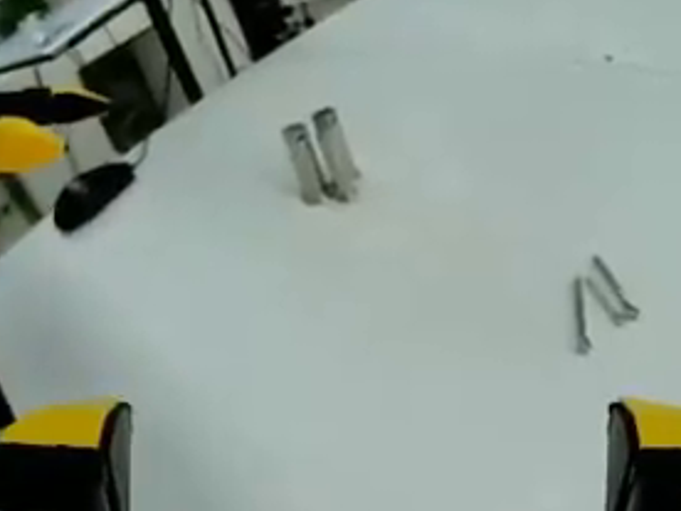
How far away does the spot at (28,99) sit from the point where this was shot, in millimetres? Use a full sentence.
Seen from the camera, the spot at (28,99) lies at a depth of 275 mm.
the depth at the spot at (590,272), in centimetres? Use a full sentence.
In camera coordinates, the spot at (590,272) has a depth of 28.6 cm.
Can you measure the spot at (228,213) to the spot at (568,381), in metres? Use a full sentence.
A straight line from the spot at (228,213) to the spot at (568,381) would be 0.309 m long.
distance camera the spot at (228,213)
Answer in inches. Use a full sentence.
The spot at (228,213) appears at a camera distance of 17.5 in.
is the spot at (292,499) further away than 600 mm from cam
no
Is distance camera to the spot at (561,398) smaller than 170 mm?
no
